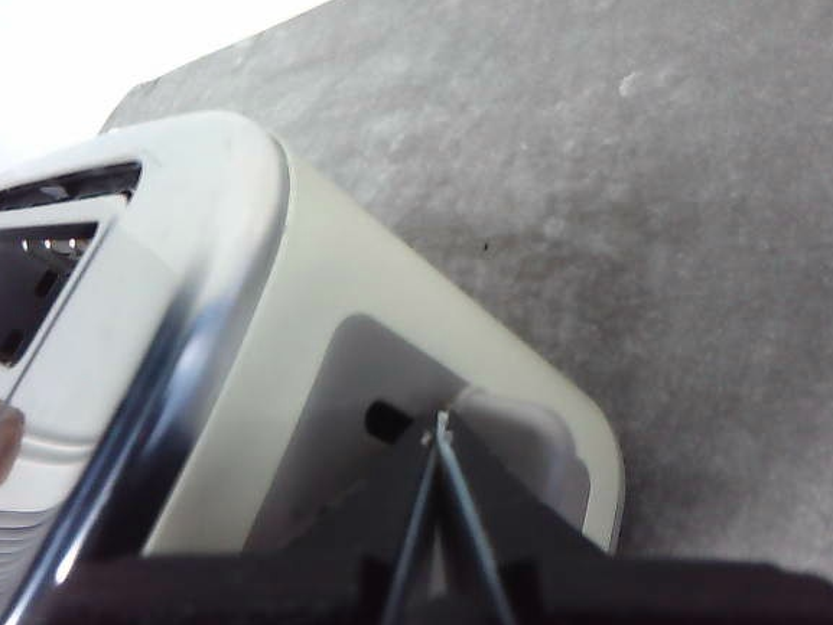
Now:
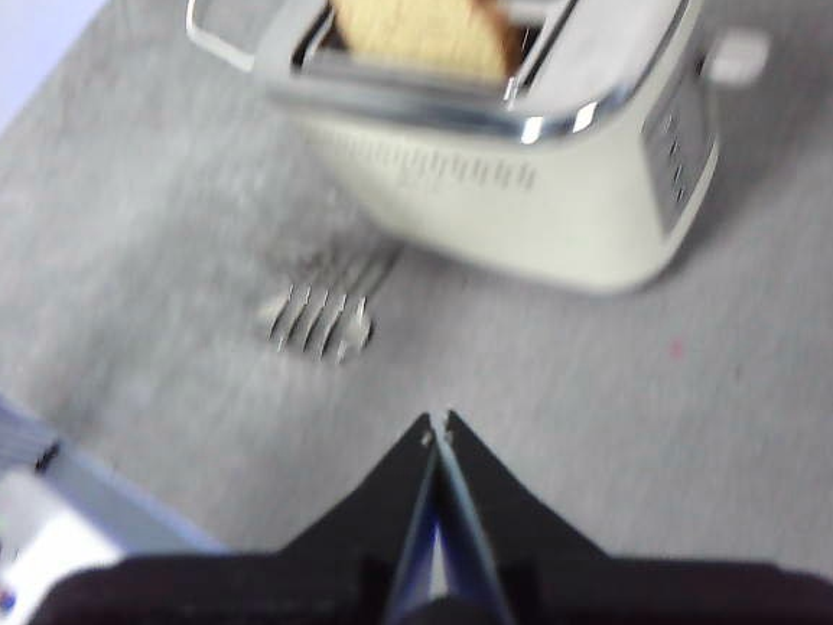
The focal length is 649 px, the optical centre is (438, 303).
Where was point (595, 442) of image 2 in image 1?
out of view
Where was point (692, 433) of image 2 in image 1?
out of view
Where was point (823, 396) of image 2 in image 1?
out of view
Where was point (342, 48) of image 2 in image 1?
out of view
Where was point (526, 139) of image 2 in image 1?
out of view
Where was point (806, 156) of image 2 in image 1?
[803, 467]
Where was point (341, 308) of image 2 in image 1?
out of view
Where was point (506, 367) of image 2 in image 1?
out of view
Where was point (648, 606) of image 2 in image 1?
on the gripper
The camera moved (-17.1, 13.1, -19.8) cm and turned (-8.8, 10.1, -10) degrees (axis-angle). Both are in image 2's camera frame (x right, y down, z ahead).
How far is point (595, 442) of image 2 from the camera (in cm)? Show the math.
In image 1: out of view, so can't triangulate
Estimated depth ≈ 40.1 cm
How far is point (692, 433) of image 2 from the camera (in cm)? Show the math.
In image 1: out of view, so can't triangulate
Estimated depth ≈ 38.1 cm
